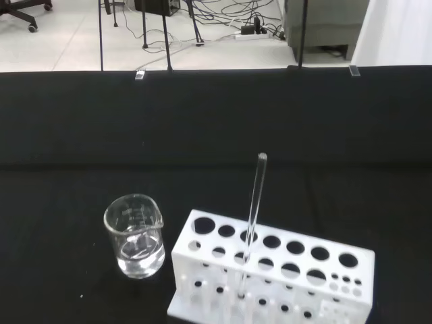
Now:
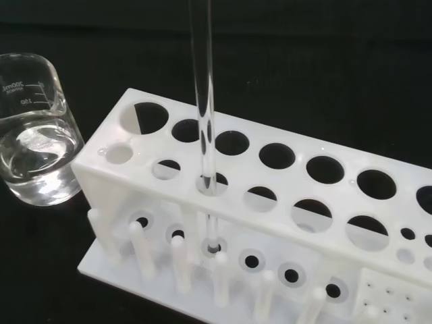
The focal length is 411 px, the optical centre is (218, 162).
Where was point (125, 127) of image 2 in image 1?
[194, 231]
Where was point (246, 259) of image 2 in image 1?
[259, 301]
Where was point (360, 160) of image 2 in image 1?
[311, 242]
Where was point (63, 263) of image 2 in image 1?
[158, 309]
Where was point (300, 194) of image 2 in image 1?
[284, 260]
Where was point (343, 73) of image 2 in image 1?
[306, 185]
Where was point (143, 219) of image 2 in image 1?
[198, 282]
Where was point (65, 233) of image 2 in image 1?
[155, 293]
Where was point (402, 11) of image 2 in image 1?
[340, 142]
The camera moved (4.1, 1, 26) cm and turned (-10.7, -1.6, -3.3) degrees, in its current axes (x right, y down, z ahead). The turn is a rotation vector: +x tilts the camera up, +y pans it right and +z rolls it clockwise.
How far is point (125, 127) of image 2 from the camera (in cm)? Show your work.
Same point in image 1: (194, 231)
Lens distortion: small
Without the rotation = (194, 231) rotated by (10.7, 1.6, 3.3) degrees = (204, 152)
Parallax in x = 204 - 125 = 79 px
Pixels from centre = 204 - 218 = -14 px
Depth = (focal length * move right - pixels from centre * move ahead) / parallax = (411 * 4.1 - (-14) * 26) / 79 = (1685.1 - (-364)) / 79 = 2049.1 / 79 = 25.9 cm
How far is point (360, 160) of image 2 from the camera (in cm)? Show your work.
Same point in image 1: (311, 242)
Lens distortion: small
Without the rotation = (311, 242) rotated by (10.7, 1.6, 3.3) degrees = (319, 170)
Parallax in x = 319 - 360 = -41 px
Pixels from centre = 319 - 218 = 101 px
Depth = (focal length * move right - pixels from centre * move ahead) / parallax = (411 * 4.1 - 101 * 26) / (-41) = (1685.1 - 2626) / (-41) = -940.9 / (-41) = 22.9 cm
